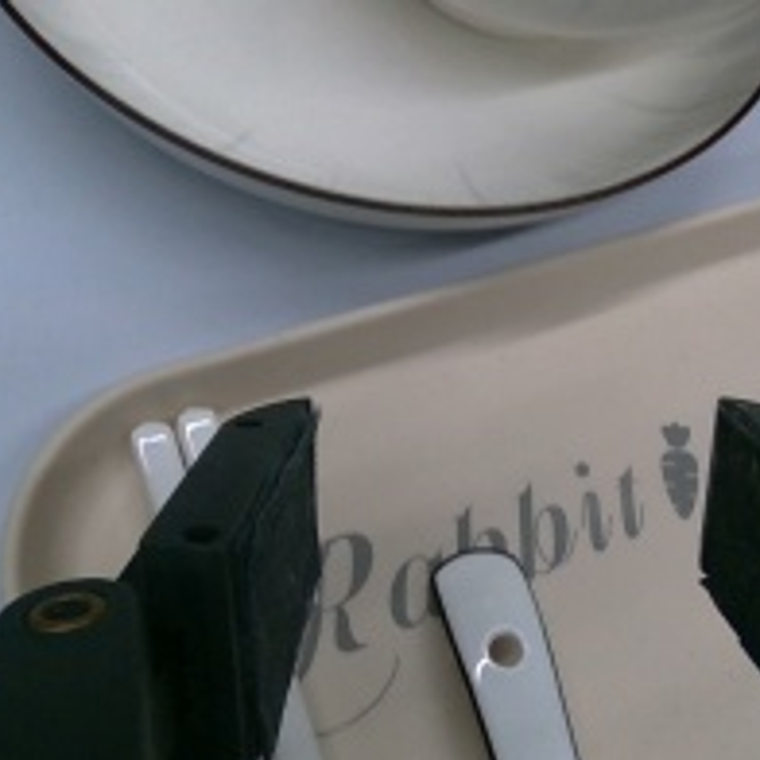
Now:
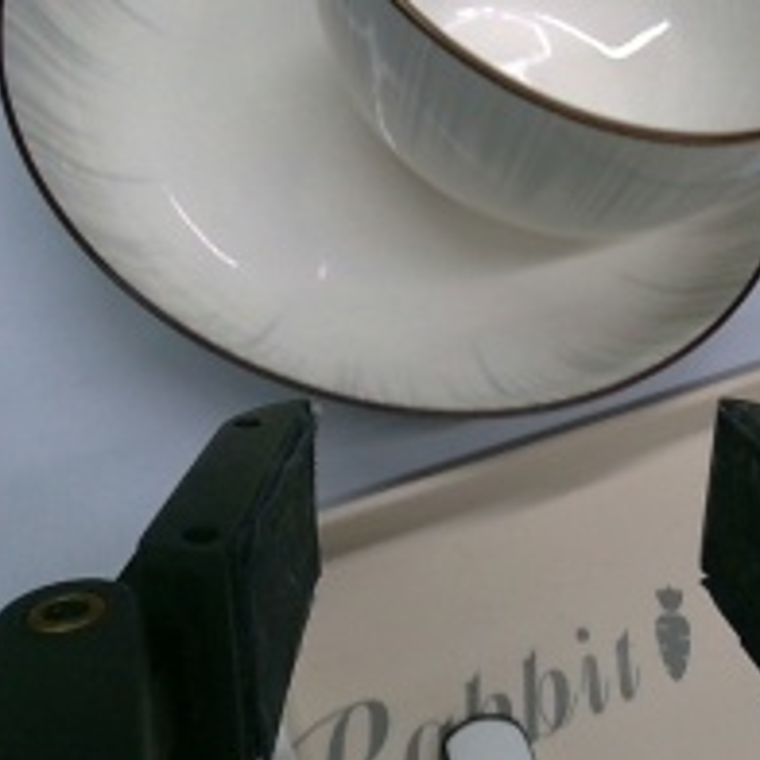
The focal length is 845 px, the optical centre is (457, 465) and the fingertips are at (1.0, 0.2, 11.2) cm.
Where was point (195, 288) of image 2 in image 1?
[162, 94]
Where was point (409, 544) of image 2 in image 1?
[391, 372]
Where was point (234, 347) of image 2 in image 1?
[207, 146]
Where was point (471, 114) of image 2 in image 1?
out of view
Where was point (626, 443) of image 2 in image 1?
[622, 275]
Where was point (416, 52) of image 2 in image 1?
out of view
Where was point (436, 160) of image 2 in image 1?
out of view
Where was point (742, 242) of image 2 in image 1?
[751, 52]
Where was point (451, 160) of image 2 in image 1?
out of view
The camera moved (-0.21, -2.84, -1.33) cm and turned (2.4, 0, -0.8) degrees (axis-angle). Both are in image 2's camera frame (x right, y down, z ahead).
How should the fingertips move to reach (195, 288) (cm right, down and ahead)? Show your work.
Same point in image 1: (162, 94)
Lens distortion: small
Corrected for the turn = (162, 94) rotated by (-2.4, 0, 0.8) degrees = (172, 132)
Shift in y = 132 − 288 = -156 px
Pixels from centre = 132 − 465 = -333 px
Depth = (focal length × move down − pixels from centre × move ahead) / shift = (845 × (-2.84) − (-333) × (-1.33)) / (-156) = (-2399.8 − 442.89) / (-156) = -2842.69 / (-156) = 18.2 cm
Right of the camera = (x − centre x) × depth / focal length = (195 − 457) × 18.2 / 845 = -5.6 cm
Down from the camera = (y − centre y) × depth / focal length = (288 − 465) × 18.2 / 845 = -3.8 cm
Offset = (right, down, depth) − fingertips = (-5.6, -3.8, 18.2) − (1.0, 0.2, 11.2) = (-6.6, -4.0, 7.0) cm
Between the fingers? no
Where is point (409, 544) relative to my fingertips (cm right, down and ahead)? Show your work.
Same point in image 1: (391, 372)
Lens distortion: small
Corrected for the turn = (391, 372) rotated by (-2.4, 0, 0.8) degrees = (392, 407)
Shift in y = 407 − 544 = -137 px
Pixels from centre = 407 − 465 = -58 px
Depth = (focal length × move down − pixels from centre × move ahead) / shift = (845 × (-2.84) − (-58) × (-1.33)) / (-137) = (-2399.8 − 77.14) / (-137) = -2476.94 / (-137) = 18.1 cm
Right of the camera = (x − centre x) × depth / focal length = (409 − 457) × 18.1 / 845 = -1.0 cm
Down from the camera = (y − centre y) × depth / focal length = (544 − 465) × 18.1 / 845 = 1.7 cm
Offset = (right, down, depth) − fingertips = (-1.0, 1.7, 18.1) − (1.0, 0.2, 11.2) = (-2.0, 1.5, 6.9) cm
Between the fingers? no
